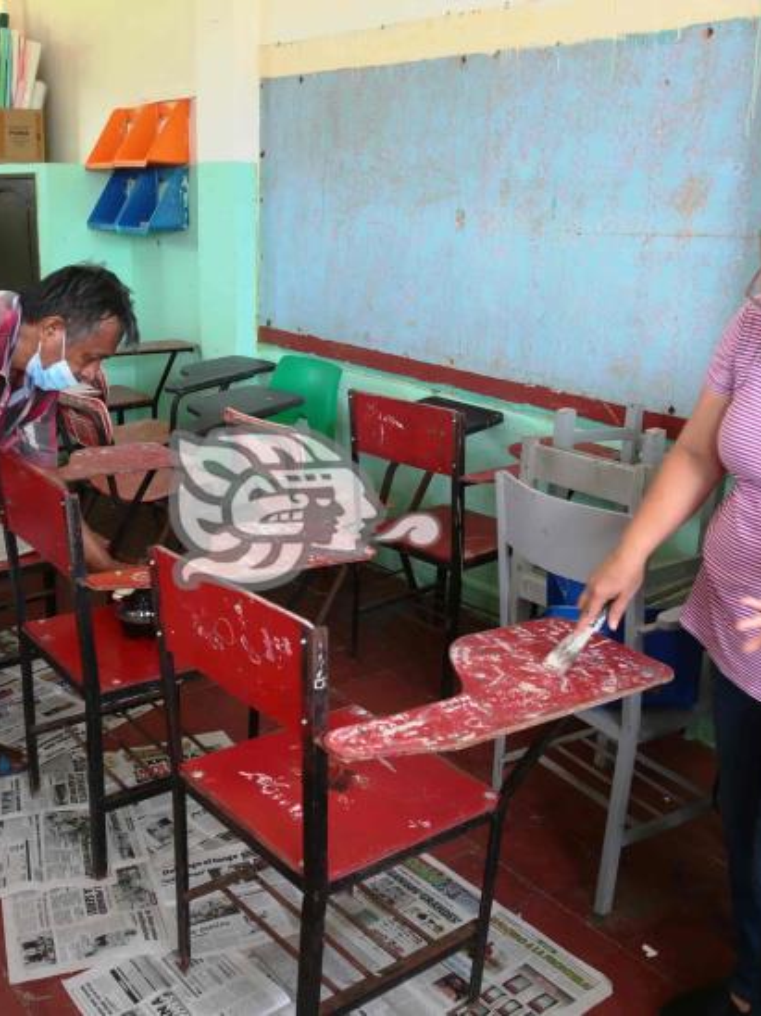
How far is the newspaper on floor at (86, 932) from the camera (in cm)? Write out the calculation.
Opposite edges: (3, 942), (160, 907)
Actual size: about 31.2 cm
Size in pixels = sqrt((160 - 3)^2 + (942 - 907)^2) = 161 px
Focal length: about 980 px
Depth = focal length * actual size / size in pixels = 980 * 31.2 / 161 = 189.9 cm
